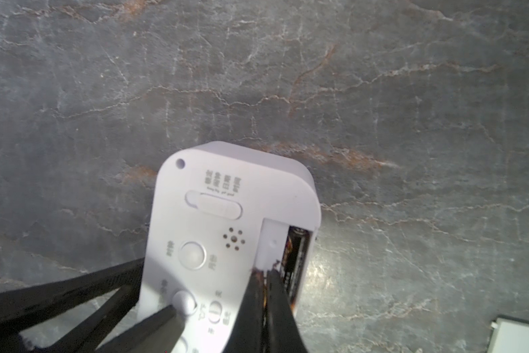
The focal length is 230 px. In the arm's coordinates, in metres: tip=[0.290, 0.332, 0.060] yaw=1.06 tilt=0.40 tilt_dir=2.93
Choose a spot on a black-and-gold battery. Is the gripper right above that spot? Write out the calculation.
Black-and-gold battery: pixel (295, 257)
Where the gripper would land: (273, 234)
Error right in the picture ≈ 0.014 m
Error up in the picture ≈ 0.010 m (measured in the arm's xy plane; from this camera angle, the point appears below the landing spot)
Picture right, in the arm's axes = (cos(yaw), sin(yaw)) = (cos(1.06), sin(1.06)) = (0.489, 0.872)
Picture up, in the arm's axes = (-sin(yaw), cos(yaw)) = (-0.872, 0.489)
Move = error right × picture right + error up × picture up = 0.014 × (0.489, 0.872) + 0.010 × (-0.872, 0.489) = (-0.002, 0.017) m
New position = tip + move = (0.290, 0.332) + (-0.002, 0.017) = (0.288, 0.349) m
Length of the move = √((-0.002)² + 0.017²) = 0.017 m
Lined up (within 0.02 m)? 0.017 < 0.02, so yes
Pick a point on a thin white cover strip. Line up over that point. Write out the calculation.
Thin white cover strip: pixel (516, 340)
Where the gripper would land: (273, 234)
Error right in the picture ≈ 0.145 m
Error up in the picture ≈ -0.054 m
Picture right, in the arm's axes = (cos(yaw), sin(yaw)) = (cos(1.06), sin(1.06)) = (0.489, 0.872)
Picture up, in the arm's axes = (-sin(yaw), cos(yaw)) = (-0.872, 0.489)
Move = error right × picture right + error up × picture up = 0.145 × (0.489, 0.872) + (-0.054) × (-0.872, 0.489) = (0.118, 0.100) m
New position = tip + move = (0.290, 0.332) + (0.118, 0.100) = (0.408, 0.432) m
Length of the move = √(0.118² + 0.100²) = 0.155 m
Already lined up (within 0.02 m)? 0.155 ≥ 0.02, so no
